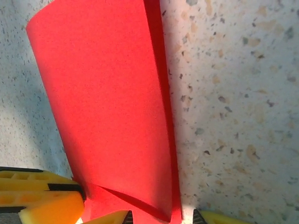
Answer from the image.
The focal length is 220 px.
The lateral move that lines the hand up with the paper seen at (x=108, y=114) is 2.7 cm to the left.
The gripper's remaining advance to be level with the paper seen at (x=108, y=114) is 3.6 cm.
